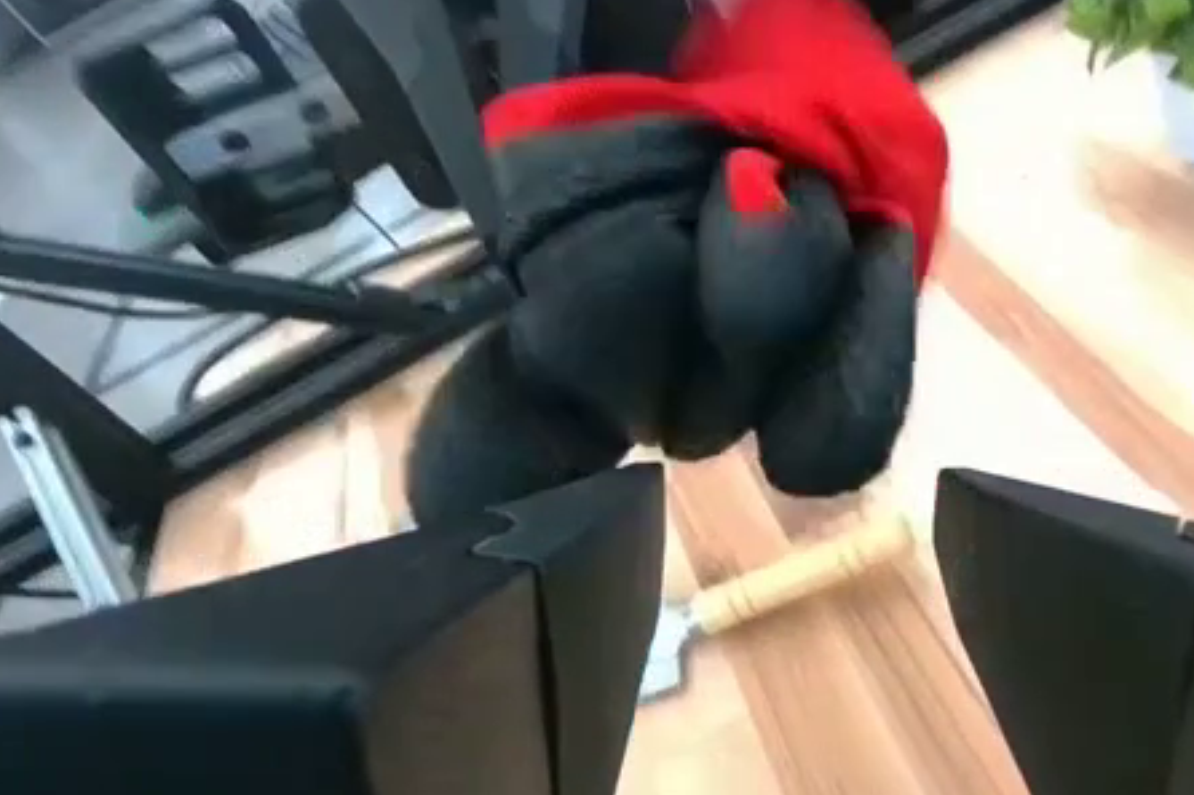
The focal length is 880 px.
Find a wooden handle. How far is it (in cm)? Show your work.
Position in the image: (831, 563)
Edges: (695, 616), (909, 531)
Apparent size = sqrt((909 - 695)**2 + (616 - 531)**2) = 230 px
Real size ~ 9.3 cm
Depth = focal length * real size / apparent size = 880 * 9.3 / 230 = 35.6 cm
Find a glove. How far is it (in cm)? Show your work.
Position in the image: (724, 194)
Edges: (504, 223), (914, 298)
Apparent size = sqrt((914 - 504)**2 + (298 - 223)**2) = 417 px
Real size ~ 5.7 cm
Depth = focal length * real size / apparent size = 880 * 5.7 / 417 = 12.0 cm
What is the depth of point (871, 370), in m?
0.10
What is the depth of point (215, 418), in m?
0.61
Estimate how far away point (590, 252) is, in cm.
11.1
